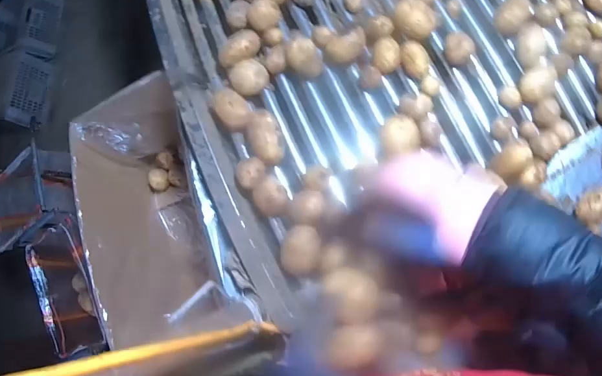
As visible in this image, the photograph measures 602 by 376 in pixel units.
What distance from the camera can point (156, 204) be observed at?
0.86m

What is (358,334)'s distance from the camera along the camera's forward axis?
0.38 m

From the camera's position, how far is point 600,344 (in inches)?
9.95

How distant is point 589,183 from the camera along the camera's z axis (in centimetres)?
44.7

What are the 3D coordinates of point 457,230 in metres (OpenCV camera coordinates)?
(0.129, 0.037, 0.313)

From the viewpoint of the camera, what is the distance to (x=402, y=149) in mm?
461

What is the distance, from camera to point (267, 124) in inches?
20.41

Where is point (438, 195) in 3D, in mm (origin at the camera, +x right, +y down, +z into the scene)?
(115, 7, 322)

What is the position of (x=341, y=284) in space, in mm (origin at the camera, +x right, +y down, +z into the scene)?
(38, 96, 387)

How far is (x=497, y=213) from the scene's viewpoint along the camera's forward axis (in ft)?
0.98

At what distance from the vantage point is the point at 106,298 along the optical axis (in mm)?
633

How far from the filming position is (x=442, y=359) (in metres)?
0.46
